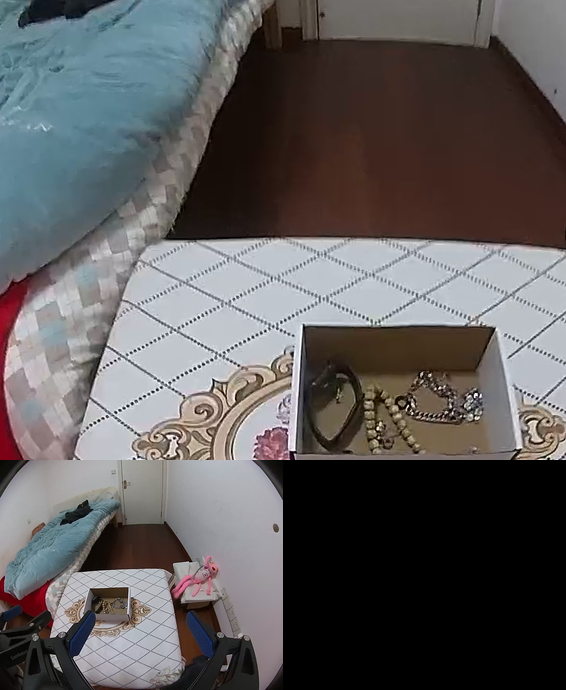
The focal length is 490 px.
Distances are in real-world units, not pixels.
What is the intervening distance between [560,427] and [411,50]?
2.123 meters

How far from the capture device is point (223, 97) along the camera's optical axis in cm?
99.4

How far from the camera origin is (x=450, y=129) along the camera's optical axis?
161.6 centimetres

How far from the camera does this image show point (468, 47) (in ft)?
7.400

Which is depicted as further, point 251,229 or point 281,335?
point 251,229

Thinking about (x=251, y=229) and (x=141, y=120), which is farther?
(x=251, y=229)

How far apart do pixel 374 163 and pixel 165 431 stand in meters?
1.197

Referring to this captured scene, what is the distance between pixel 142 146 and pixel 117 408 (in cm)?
35.7

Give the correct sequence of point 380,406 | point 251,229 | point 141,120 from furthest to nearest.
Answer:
point 251,229, point 141,120, point 380,406

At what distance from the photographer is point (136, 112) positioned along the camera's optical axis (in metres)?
0.642

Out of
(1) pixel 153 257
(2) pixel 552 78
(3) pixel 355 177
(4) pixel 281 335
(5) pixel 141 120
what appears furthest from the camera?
(2) pixel 552 78

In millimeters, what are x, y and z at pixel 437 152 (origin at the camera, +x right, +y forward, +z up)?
(494, 1510, 265)

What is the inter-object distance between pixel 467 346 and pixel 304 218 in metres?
0.910

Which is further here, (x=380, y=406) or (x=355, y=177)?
(x=355, y=177)

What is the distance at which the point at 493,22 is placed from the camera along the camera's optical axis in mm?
2133

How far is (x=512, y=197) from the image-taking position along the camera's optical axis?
1.341 metres

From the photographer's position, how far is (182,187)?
0.750m

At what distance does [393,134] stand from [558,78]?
69.2 cm

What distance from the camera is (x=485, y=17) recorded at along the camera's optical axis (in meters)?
2.120

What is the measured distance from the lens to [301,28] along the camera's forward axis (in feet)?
7.461

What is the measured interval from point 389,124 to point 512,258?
3.877 ft

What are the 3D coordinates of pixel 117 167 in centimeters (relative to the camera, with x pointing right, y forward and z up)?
(-21.3, 60.2, 8.7)

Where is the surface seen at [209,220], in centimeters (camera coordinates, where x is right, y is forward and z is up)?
(-20.2, 132.4, 2.9)
